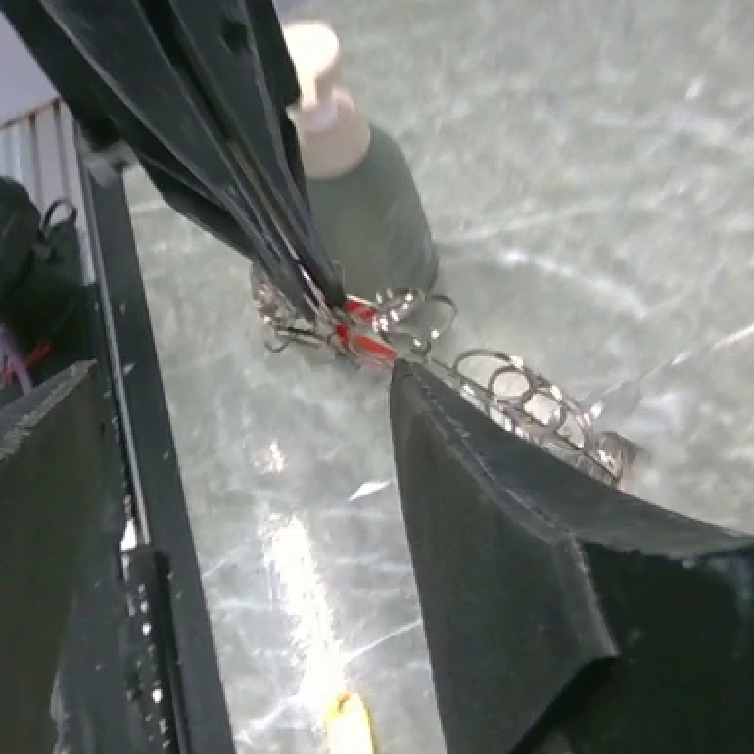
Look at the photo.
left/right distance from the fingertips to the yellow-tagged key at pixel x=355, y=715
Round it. 5 centimetres to the right
